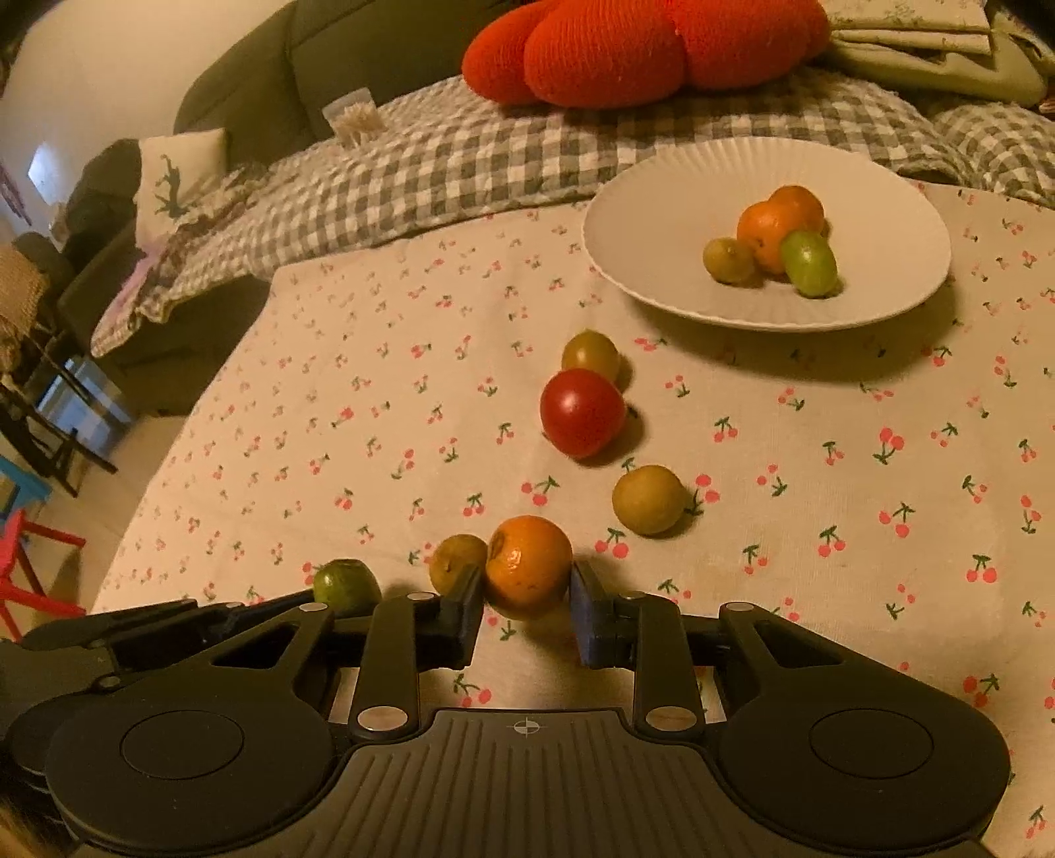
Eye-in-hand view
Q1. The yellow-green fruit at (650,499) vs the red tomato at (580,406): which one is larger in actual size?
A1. red tomato

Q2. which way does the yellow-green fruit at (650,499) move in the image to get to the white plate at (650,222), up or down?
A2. up

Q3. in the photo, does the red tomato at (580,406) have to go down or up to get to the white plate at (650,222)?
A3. up

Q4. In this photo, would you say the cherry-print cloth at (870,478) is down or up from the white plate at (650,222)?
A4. down

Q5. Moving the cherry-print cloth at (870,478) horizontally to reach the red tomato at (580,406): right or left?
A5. left

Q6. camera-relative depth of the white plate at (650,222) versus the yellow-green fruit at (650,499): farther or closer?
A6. farther

